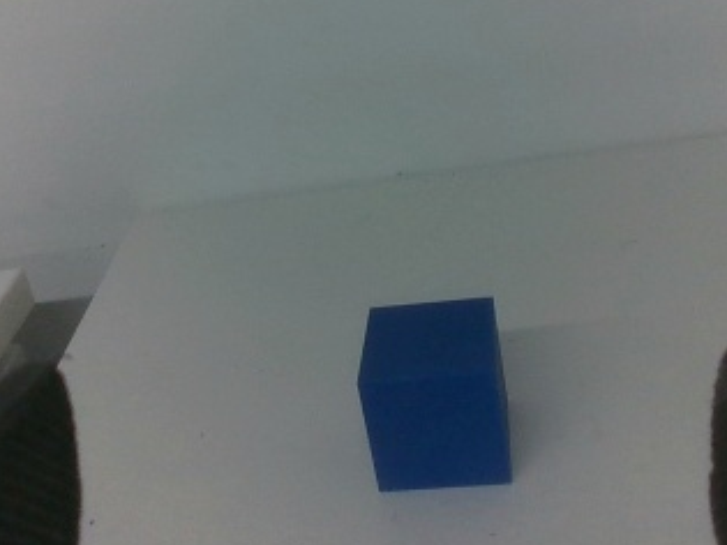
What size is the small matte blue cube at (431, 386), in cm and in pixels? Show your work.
True size ≈ 7.0 cm
Opposite edges: (424, 302), (441, 488)
Apparent size = √((441 - 424)² + (488 - 302)²) = 187 px
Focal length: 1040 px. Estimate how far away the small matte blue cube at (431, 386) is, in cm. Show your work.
Distance = focal length × true size / apparent size = 1040 × 7.0 / 187 = 38.9 cm
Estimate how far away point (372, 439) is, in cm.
38.4
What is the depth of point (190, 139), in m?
0.646
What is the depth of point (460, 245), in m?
0.558
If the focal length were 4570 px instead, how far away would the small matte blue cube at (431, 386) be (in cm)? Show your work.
Distance = focal length × true size / apparent size = 4570 × 7.0 / 187 = 171.1 cm
